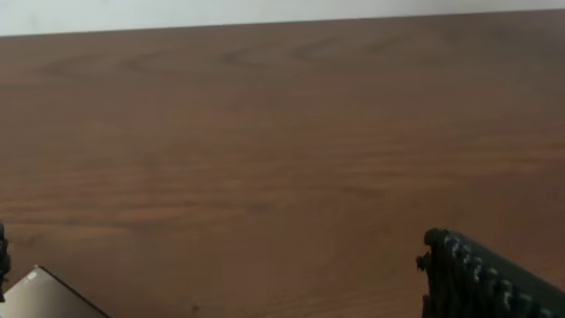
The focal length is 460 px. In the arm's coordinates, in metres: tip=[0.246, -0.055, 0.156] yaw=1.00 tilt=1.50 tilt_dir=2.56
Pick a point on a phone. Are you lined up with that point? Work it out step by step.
Phone: at (48, 317)
Where the gripper would land if lowered vertically: below the picture
Gap right in the picture ~ -0.087 m
Gap up in the picture ~ 0.087 m
Picture right, in the arm's axes = (cos(yaw), sin(yaw)) = (cos(1.00), sin(1.00)) = (0.540, 0.841)
Picture up, in the arm's axes = (-sin(yaw), cos(yaw)) = (-0.841, 0.540)
Move = gap right * picture right + gap up * picture up = -0.087 * (0.540, 0.841) + 0.087 * (-0.841, 0.540) = (-0.120, -0.026) m
Goal = tip + move = (0.246, -0.055) + (-0.120, -0.026) = (0.126, -0.081) m
Distance to move = sqrt((-0.120)**2 + (-0.026)**2) = 0.123 m
Lined up (within 0.02 m)? 0.123 >= 0.02, so no
